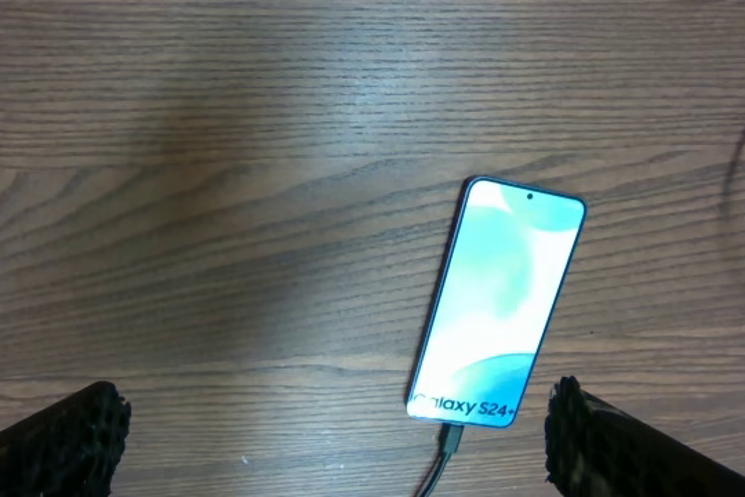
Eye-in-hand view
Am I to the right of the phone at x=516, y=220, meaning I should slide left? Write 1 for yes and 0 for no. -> 0
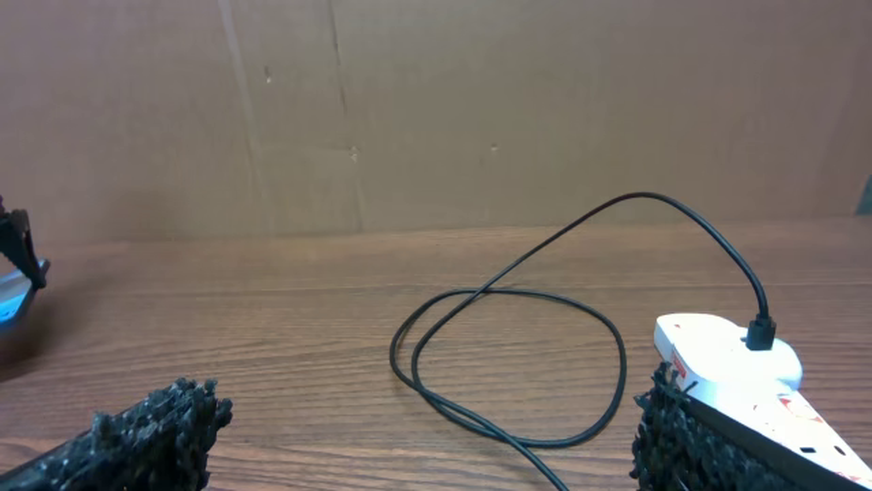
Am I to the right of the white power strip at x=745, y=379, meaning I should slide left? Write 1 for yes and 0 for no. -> 0
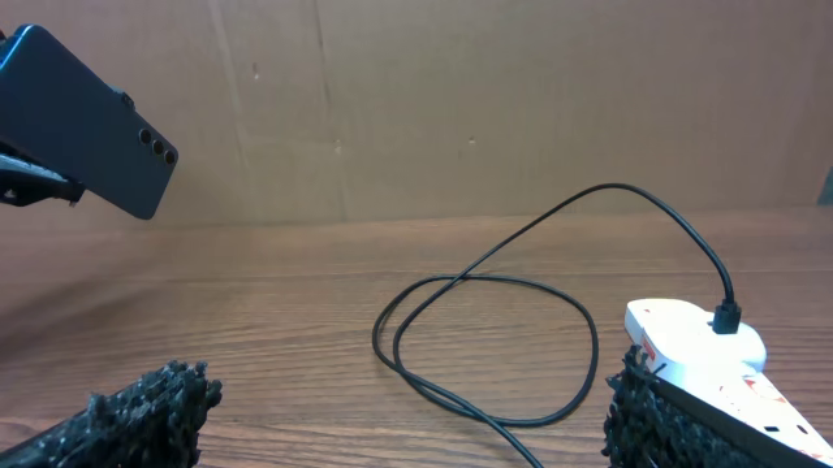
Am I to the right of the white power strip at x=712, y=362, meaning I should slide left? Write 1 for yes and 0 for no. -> 0
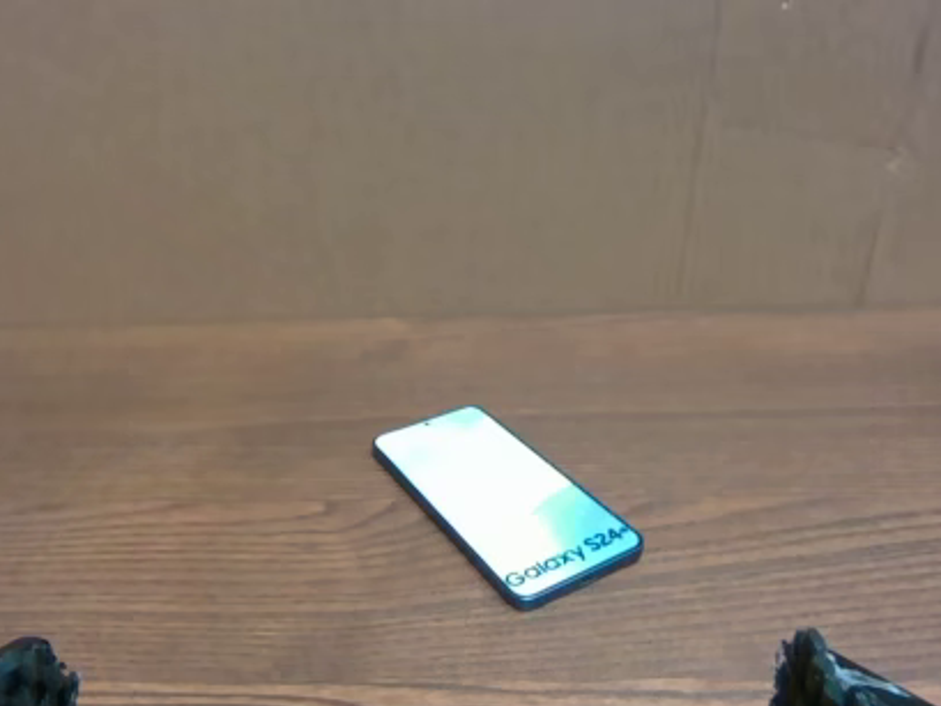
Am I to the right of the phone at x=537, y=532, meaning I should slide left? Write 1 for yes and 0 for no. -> 0
